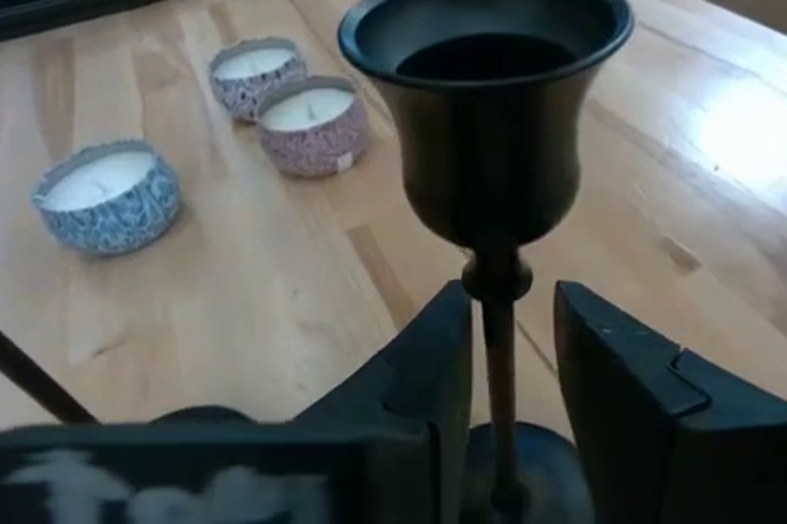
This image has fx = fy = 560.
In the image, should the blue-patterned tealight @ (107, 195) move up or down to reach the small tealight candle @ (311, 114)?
Up

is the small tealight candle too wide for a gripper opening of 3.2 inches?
No

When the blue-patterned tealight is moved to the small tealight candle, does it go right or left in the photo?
Right

